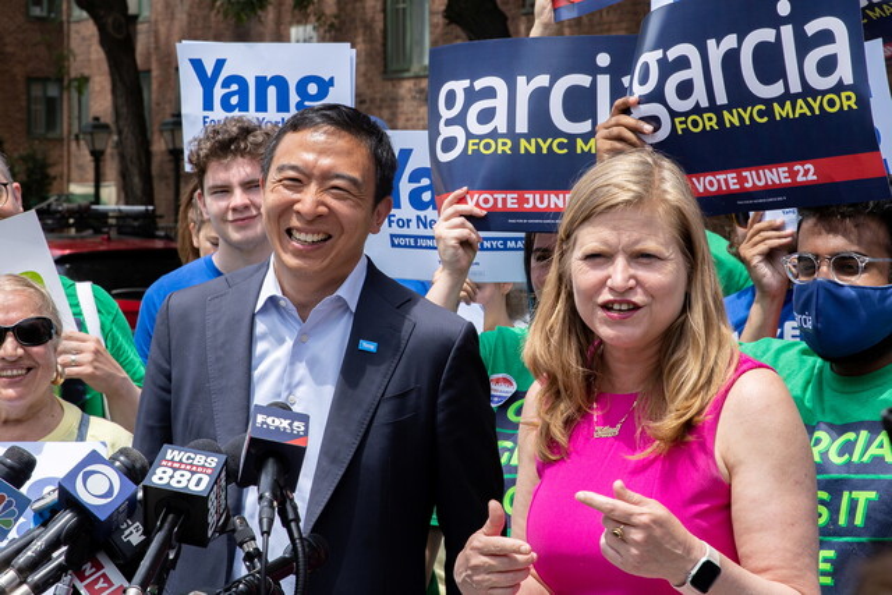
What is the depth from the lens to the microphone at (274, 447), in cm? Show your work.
Edges: (281, 402), (259, 493)
Physical span across the view ≈ 18.3 cm
Span in pixels = √((281 − 259)² + (493 − 402)²) = 94 px
Focal length ≈ 1320 px
Distance = focal length × physical span ÷ span in pixels = 1320 × 18.3 ÷ 94 = 257.0 cm
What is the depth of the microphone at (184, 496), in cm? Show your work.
Edges: (185, 447), (185, 544)
Physical span across the view ≈ 17.7 cm
Span in pixels = 544 − 447 = 97 px
Distance = focal length × physical span ÷ span in pixels = 1320 × 17.7 ÷ 97 = 240.9 cm
